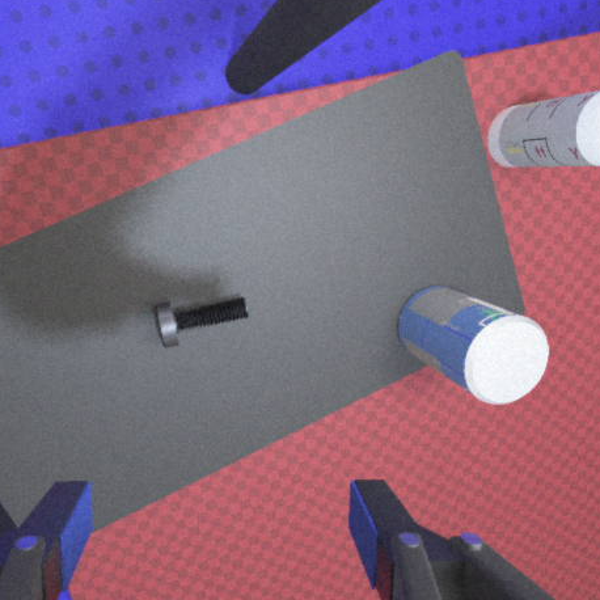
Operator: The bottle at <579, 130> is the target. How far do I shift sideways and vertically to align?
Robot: Right 26.0 cm; up 14.8 cm
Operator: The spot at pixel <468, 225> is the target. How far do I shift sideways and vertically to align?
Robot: Right 23.3 cm; up 7.5 cm
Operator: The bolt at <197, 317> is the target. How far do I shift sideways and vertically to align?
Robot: Left 2.4 cm; up 0.1 cm
